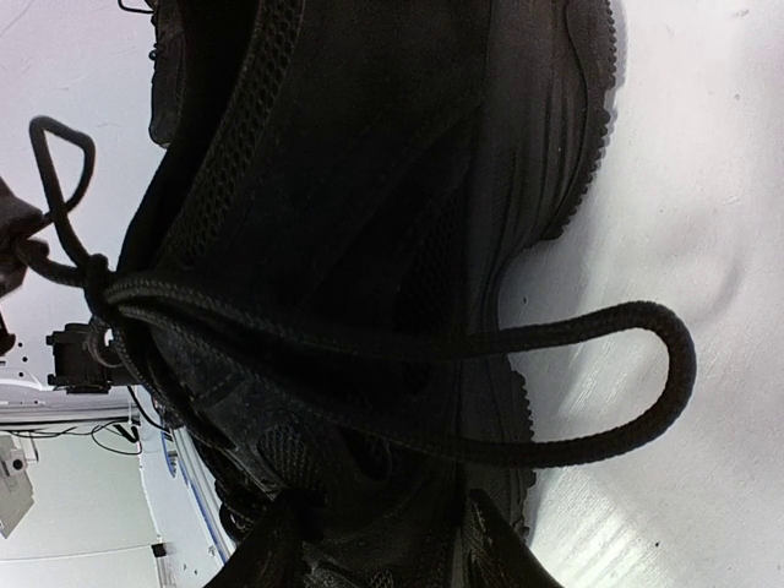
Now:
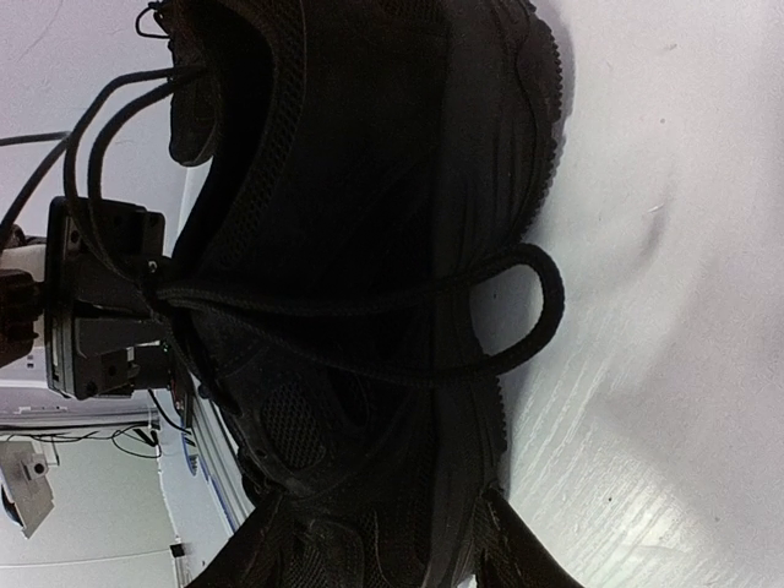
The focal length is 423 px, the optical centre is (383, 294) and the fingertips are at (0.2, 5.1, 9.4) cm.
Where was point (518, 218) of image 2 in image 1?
[563, 205]
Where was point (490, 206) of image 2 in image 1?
[535, 189]
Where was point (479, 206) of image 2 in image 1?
[523, 188]
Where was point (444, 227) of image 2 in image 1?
[480, 212]
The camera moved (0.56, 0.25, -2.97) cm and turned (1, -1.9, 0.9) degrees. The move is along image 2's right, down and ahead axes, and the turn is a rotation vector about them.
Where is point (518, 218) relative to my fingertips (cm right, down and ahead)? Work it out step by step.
Same point in image 1: (563, 205)
Lens distortion: too large to triangulate
Depth ≈ 12.7 cm
Right of the camera ≈ 4.3 cm
Down from the camera ≈ -2.4 cm
From the fingertips = (right, down, depth) − fingertips = (4.3, -2.4, 12.7) − (0.2, 5.1, 9.4) = (4.1, -7.5, 3.3) cm
Between the fingers? no
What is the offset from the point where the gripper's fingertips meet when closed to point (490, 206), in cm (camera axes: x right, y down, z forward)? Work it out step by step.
Same point in image 1: (535, 189)
Lens distortion: small
Without the rotation = (535, 189) rotated by (-1, 1.9, -0.9) degrees = (549, 193)
Parallax in x = 549 − 490 = 59 px
Pixels from centre = 549 − 383 = 166 px
Depth = (focal length × move right − pixels from centre × move ahead) ÷ parallax = (423 × 0.56 − 166 × (-2.97)) ÷ 59 = (236.88 − (-493.02)) ÷ 59 = 729.9 ÷ 59 = 12.4 cm
Right of the camera ≈ 3.3 cm
Down from the camera ≈ -2.7 cm
From the fingertips = (right, down, depth) − fingertips = (3.3, -2.7, 12.4) − (0.2, 5.1, 9.4) = (3.1, -7.8, 3.0) cm
Between the fingers? no
